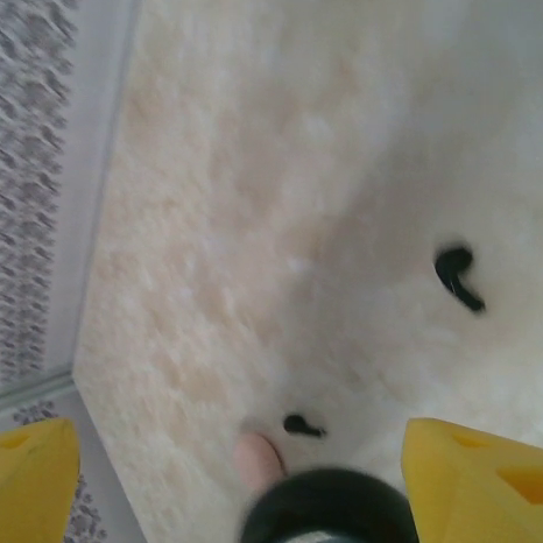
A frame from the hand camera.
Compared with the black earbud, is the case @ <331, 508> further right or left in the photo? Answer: left
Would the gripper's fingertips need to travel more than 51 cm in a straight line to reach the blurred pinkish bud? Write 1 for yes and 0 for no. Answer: 0
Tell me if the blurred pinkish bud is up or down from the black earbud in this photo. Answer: down
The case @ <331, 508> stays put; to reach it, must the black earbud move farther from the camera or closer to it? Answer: closer
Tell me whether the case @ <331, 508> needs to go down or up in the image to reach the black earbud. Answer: up
